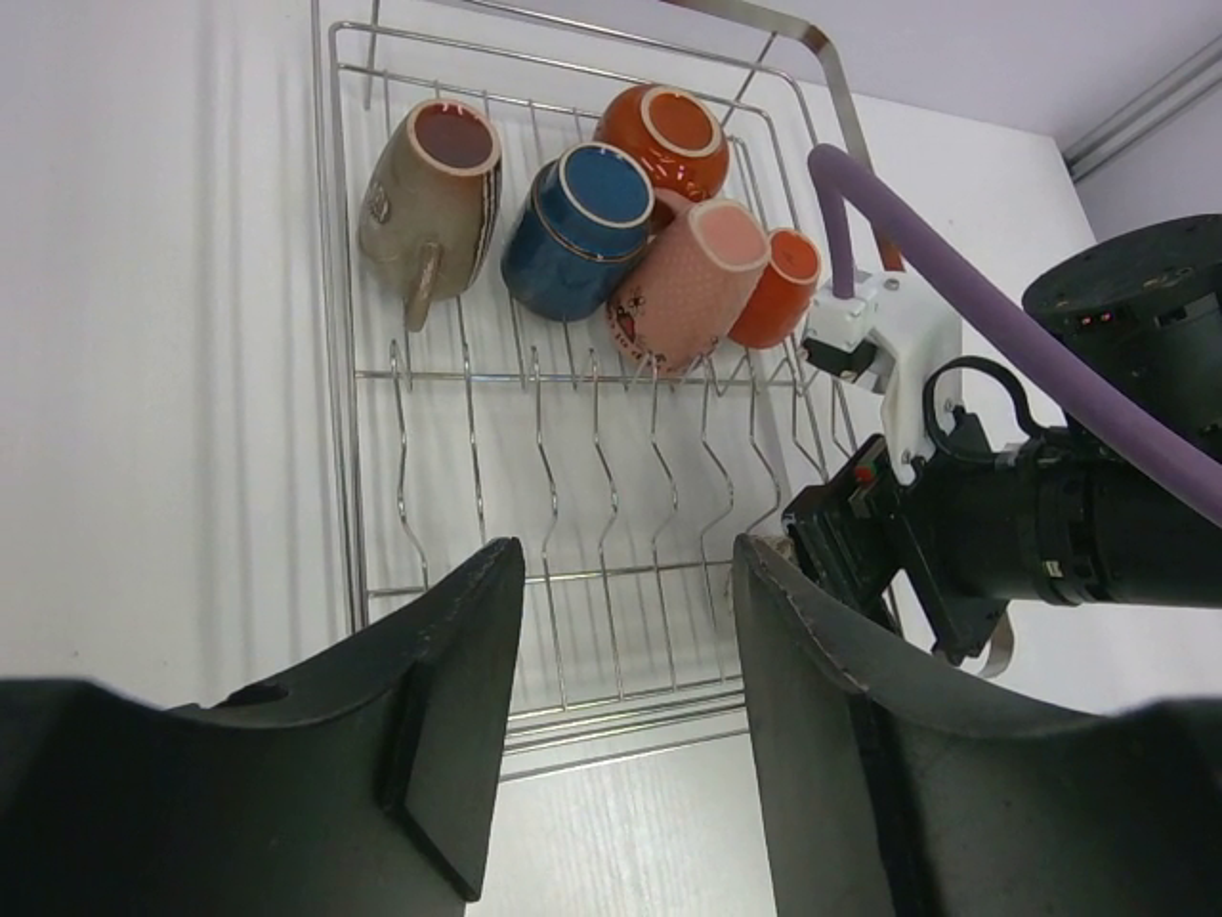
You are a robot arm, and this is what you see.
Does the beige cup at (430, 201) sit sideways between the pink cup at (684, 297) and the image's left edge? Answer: yes
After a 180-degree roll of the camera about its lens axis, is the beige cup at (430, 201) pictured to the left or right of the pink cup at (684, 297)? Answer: right
